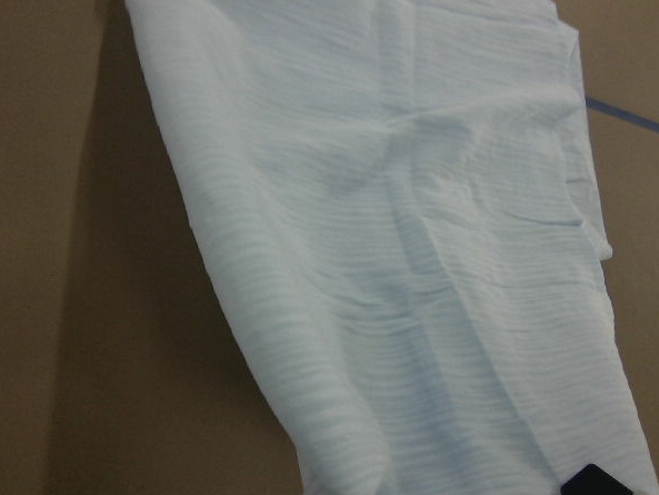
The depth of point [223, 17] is 304 mm.
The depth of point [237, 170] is 231 mm.
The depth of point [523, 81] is 403 mm.
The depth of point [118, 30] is 299 mm.
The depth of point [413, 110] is 342 mm.
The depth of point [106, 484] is 256 mm.
